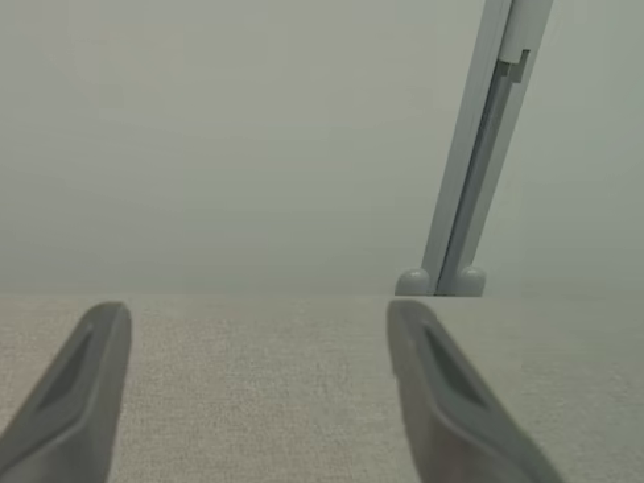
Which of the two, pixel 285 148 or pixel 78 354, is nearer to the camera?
pixel 78 354

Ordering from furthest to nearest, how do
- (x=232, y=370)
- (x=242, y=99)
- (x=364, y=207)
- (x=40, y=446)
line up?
(x=364, y=207) > (x=242, y=99) > (x=232, y=370) > (x=40, y=446)

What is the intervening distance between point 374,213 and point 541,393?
1.311 ft

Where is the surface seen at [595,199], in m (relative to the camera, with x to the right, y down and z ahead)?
(0.333, -0.050, 0.815)

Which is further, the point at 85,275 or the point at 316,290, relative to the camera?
the point at 316,290

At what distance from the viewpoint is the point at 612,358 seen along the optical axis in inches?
17.08

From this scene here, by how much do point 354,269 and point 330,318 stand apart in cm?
34.9

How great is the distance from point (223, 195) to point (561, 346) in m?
0.393

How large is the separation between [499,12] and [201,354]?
506 millimetres

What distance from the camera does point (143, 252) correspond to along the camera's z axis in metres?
0.707

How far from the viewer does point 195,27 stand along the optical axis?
0.622 m

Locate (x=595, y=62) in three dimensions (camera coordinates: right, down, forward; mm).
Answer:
(298, -195, 736)

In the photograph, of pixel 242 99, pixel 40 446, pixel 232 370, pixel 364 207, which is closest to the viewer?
pixel 40 446

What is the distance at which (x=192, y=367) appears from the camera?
1.179 ft

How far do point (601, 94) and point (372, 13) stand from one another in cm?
28.6

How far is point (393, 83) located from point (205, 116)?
200 millimetres

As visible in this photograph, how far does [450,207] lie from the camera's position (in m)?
0.781

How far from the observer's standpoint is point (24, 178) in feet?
2.106

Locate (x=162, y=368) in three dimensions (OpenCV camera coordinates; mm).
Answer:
(-89, 72, 353)

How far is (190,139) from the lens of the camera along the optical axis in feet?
2.186

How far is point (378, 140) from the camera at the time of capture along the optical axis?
0.718 meters

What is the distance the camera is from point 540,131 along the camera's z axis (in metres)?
0.762
